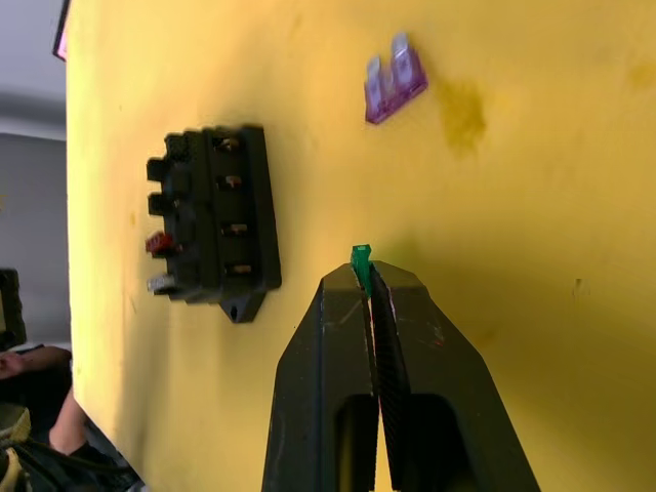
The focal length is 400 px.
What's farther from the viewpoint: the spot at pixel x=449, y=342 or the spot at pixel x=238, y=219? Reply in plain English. Of the spot at pixel x=449, y=342 and the spot at pixel x=238, y=219, the one with the larger depth is the spot at pixel x=238, y=219.
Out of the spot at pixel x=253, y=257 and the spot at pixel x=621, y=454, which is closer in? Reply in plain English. Of the spot at pixel x=621, y=454 and the spot at pixel x=253, y=257, the one nearer the lens is the spot at pixel x=621, y=454.
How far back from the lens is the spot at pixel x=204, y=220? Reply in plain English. As far as I can tell, the spot at pixel x=204, y=220 is 144 millimeters from the camera.
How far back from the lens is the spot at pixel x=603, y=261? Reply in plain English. Relative to the camera, the spot at pixel x=603, y=261 sits at a depth of 71 millimeters.
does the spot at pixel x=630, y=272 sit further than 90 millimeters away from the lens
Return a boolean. false
